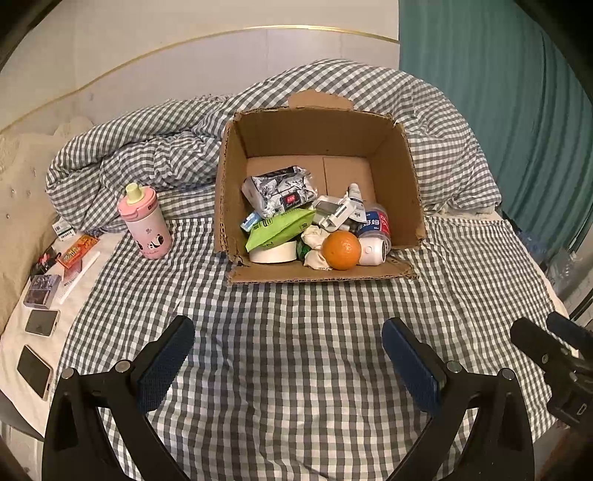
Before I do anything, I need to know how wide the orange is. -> 5.3 cm.
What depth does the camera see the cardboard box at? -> 41.1 cm.
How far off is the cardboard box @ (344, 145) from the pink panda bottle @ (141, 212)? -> 41.1 cm.
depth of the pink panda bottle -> 34.8 cm.
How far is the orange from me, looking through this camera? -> 30.3 cm.
